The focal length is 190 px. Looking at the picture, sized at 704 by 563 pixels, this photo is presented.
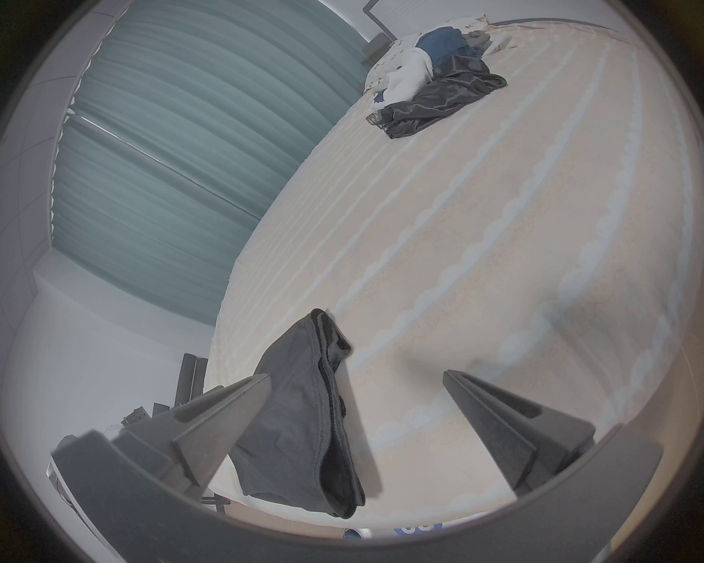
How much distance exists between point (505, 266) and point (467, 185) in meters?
0.103

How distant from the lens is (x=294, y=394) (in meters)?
0.190

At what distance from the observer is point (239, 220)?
1.481 metres

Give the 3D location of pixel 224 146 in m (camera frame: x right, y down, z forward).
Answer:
(-0.952, -1.013, 1.073)

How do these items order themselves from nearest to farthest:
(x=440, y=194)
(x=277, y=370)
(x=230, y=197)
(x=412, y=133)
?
(x=440, y=194) < (x=277, y=370) < (x=412, y=133) < (x=230, y=197)

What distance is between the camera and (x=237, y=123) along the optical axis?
99.6 cm

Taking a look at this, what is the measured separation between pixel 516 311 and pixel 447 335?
53mm

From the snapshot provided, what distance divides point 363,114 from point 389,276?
0.771 m

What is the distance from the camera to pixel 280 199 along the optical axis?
985 mm

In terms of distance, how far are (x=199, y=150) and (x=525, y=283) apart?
6.073 feet

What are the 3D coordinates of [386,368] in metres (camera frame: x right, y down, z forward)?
(0.031, 0.076, 0.158)

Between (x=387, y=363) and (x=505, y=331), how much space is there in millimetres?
99

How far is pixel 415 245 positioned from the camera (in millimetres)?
192

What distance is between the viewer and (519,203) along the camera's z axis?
12.3 centimetres

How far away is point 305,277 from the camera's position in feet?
1.110

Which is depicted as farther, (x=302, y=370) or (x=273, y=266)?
(x=273, y=266)

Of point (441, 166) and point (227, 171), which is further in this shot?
point (227, 171)

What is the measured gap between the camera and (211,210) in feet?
4.380

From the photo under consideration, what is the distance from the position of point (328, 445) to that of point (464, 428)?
0.114 m

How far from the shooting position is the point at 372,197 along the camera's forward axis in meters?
0.289

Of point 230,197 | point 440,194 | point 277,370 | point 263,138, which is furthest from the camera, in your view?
point 230,197

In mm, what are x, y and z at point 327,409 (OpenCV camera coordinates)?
(-22, 120, 158)

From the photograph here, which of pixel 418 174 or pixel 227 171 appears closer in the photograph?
pixel 418 174
